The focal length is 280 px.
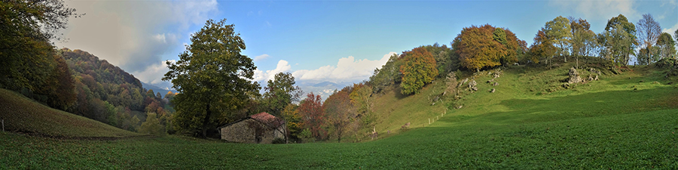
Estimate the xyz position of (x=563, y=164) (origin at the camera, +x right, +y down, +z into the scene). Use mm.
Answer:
(9341, 3286, 11562)

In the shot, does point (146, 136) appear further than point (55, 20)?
Yes

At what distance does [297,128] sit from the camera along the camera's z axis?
2082 inches

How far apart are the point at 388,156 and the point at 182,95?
22.3 m

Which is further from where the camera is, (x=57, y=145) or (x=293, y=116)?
(x=293, y=116)

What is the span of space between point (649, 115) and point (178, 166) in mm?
30494

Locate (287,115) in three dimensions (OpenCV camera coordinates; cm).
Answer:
(-868, 520, 4684)

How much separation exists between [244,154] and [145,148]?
622 cm

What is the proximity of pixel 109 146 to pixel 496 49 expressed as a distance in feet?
238

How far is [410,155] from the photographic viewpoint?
18281 millimetres

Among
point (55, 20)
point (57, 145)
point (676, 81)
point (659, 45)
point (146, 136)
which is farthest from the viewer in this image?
point (659, 45)

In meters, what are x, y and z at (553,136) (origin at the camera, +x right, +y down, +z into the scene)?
(13.56, 3.24, 17.61)

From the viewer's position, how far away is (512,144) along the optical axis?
56.1 feet

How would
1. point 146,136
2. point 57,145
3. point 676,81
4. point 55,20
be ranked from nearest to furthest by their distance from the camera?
point 57,145 → point 55,20 → point 146,136 → point 676,81

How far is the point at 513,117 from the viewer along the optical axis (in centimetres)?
3428

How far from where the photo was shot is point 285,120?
4409cm

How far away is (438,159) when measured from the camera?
1556 cm

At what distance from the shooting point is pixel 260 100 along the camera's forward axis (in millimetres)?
50125

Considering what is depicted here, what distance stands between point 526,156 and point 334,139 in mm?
35944

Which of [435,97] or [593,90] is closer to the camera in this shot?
[593,90]

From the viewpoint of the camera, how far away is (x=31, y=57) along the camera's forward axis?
17.8 meters

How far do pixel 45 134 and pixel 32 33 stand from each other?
24.3 ft

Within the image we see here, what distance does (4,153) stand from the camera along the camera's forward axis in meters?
10.6
